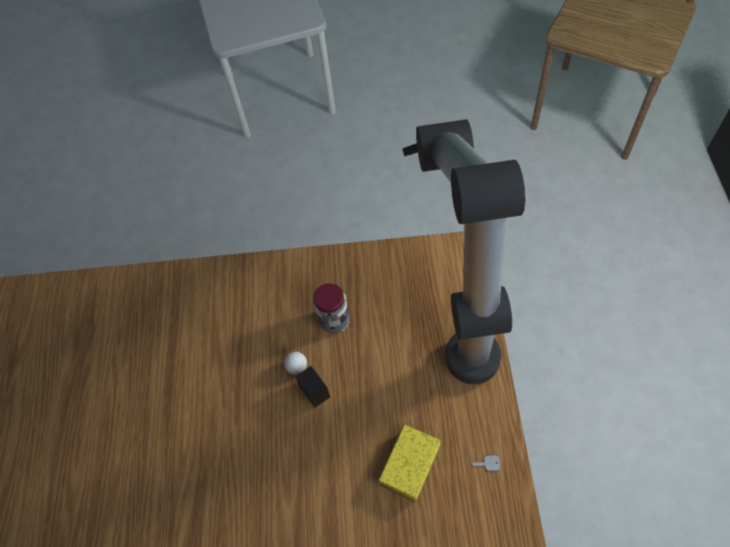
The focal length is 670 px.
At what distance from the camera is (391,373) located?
126.2 cm

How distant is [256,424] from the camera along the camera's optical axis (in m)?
1.23

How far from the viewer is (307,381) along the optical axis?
1.21m

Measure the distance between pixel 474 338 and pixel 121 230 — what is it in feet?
6.35

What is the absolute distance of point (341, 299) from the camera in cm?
123.4

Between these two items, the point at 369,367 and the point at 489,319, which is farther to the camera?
the point at 369,367

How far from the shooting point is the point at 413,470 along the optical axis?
3.719 feet

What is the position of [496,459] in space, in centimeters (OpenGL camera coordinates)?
(23.0, -32.5, -116.4)

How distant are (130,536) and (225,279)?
516 mm

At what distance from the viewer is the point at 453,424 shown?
1.20 metres

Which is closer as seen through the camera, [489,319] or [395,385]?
[489,319]

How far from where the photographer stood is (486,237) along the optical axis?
3.056 feet

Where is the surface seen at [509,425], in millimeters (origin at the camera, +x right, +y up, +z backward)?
(259, -272, -1197)

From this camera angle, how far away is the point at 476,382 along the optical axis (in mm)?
1227

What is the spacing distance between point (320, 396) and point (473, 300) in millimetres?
354

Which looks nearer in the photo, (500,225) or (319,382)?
(500,225)

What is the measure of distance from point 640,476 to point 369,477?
1.24 meters
